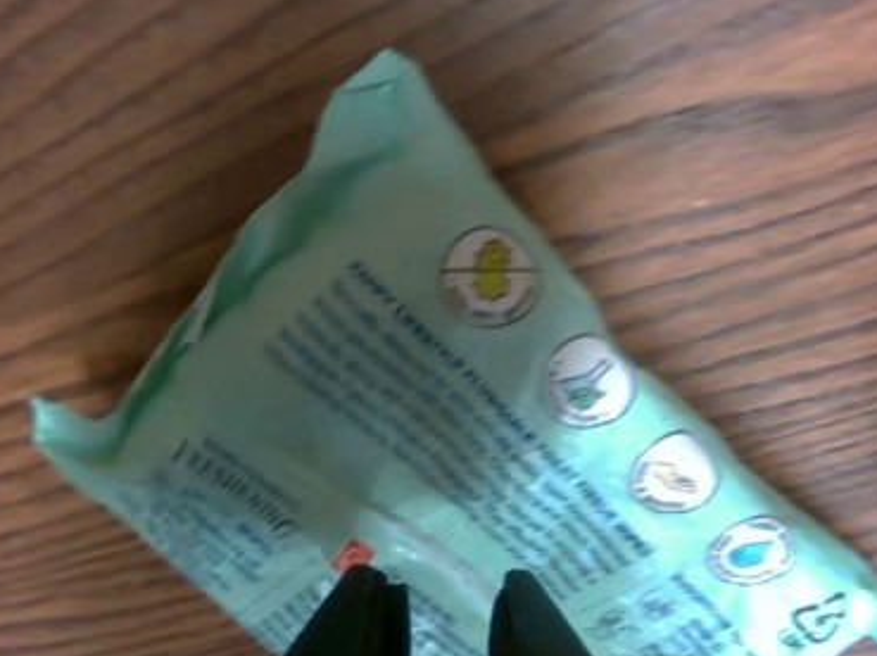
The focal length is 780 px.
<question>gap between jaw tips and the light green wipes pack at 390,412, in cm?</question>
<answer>2.5 centimetres</answer>
